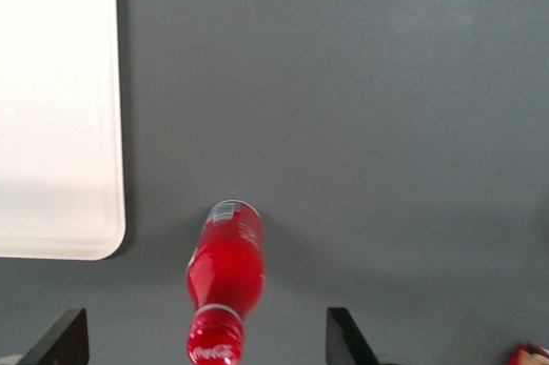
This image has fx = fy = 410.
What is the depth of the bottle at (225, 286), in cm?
26.0
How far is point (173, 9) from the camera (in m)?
0.340
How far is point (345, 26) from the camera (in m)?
0.338
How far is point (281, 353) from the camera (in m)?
0.405
